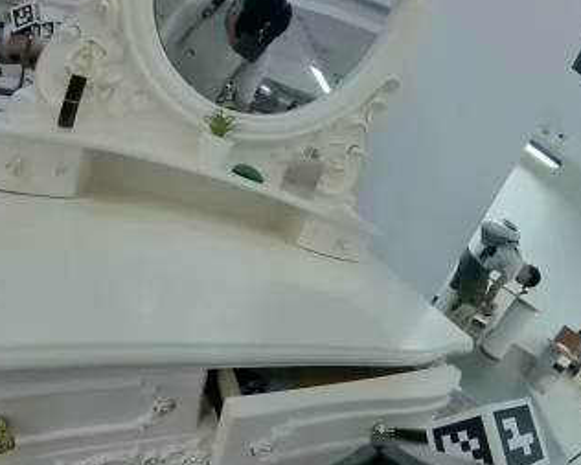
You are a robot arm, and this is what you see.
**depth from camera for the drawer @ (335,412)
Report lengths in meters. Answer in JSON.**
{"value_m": 0.253}

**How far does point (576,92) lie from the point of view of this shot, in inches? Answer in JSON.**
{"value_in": 62.7}

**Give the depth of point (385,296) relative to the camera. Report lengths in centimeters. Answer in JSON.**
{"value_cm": 49.4}

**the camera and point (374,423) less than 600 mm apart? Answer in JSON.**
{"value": true}

